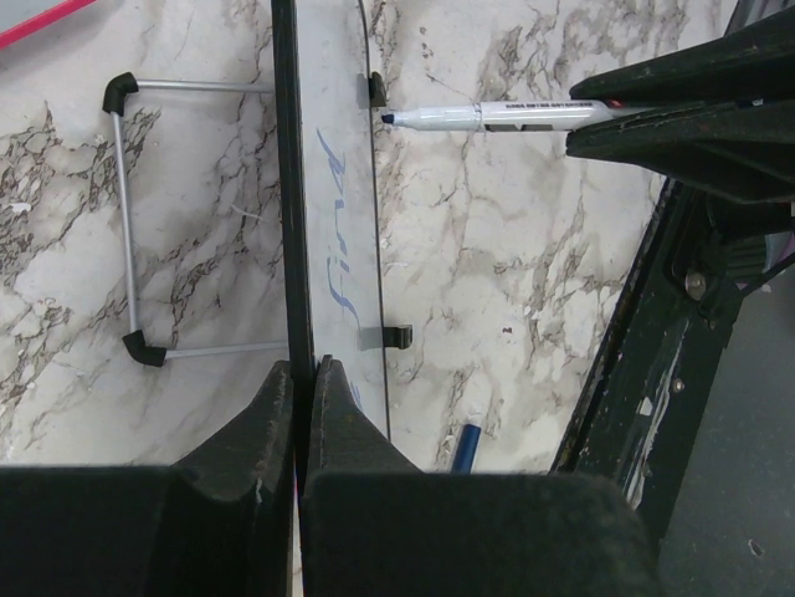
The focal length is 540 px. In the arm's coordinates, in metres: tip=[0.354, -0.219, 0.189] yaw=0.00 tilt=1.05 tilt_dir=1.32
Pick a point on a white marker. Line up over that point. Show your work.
White marker: at (496, 117)
Where the gripper would land: (198, 372)
Gap right in the image ~ 0.064 m
Gap up in the image ~ 0.085 m
Image right, in the arm's axes = (cos(yaw), sin(yaw)) = (cos(0.00), sin(0.00)) = (1.000, 0.000)
Image up, in the arm's axes = (-sin(yaw), cos(yaw)) = (0.000, 1.000)
Move = gap right * image right + gap up * image up = 0.064 * (1.000, 0.000) + 0.085 * (0.000, 1.000) = (0.064, 0.085) m
New position = tip + move = (0.354, -0.219) + (0.064, 0.085) = (0.418, -0.134) m
Length of the move = sqrt(0.064**2 + 0.085**2) = 0.106 m
Already lined up (within 0.02 m)? 0.106 >= 0.02, so no
